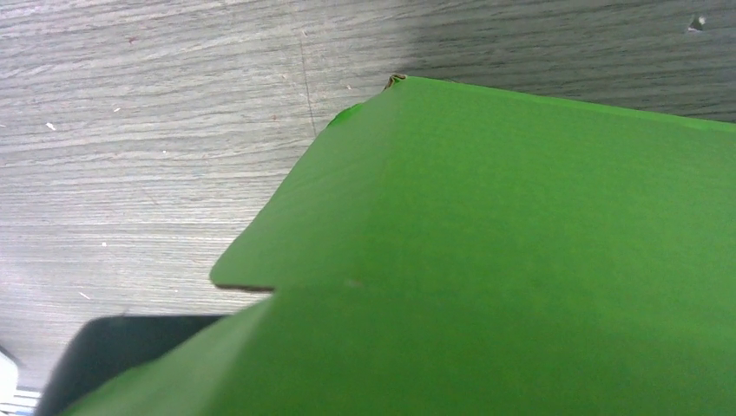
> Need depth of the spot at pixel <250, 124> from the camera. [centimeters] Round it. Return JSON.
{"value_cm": 14}
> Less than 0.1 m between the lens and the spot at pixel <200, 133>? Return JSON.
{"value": false}
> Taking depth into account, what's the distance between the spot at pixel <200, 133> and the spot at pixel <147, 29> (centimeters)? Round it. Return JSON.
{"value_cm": 4}
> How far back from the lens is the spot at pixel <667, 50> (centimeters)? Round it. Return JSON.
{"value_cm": 10}
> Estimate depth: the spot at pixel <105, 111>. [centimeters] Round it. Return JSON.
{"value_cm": 14}
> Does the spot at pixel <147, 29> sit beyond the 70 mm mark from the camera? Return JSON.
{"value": true}
